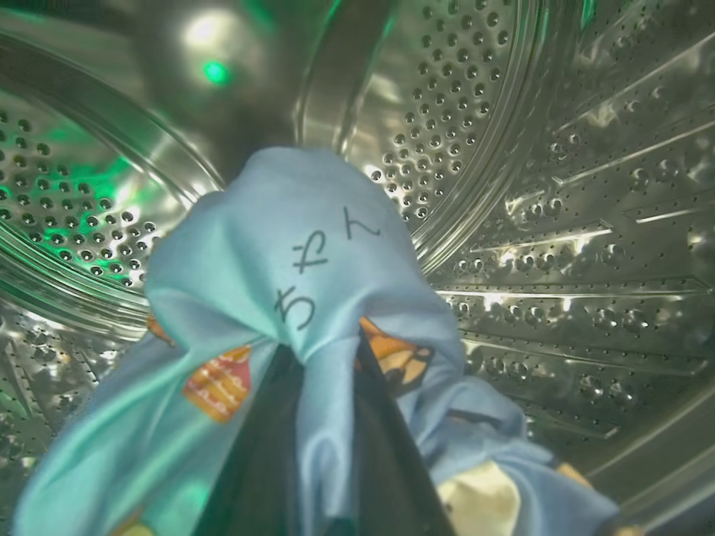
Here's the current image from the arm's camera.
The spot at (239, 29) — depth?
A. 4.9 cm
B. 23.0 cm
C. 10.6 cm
B
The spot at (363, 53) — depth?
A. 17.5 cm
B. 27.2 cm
B
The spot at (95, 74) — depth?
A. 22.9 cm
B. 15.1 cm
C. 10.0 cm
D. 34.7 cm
A
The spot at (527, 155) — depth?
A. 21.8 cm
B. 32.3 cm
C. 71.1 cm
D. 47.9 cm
B
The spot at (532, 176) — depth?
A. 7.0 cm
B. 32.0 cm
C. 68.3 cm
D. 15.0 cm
B
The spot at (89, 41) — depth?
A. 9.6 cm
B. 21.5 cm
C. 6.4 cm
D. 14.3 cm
B
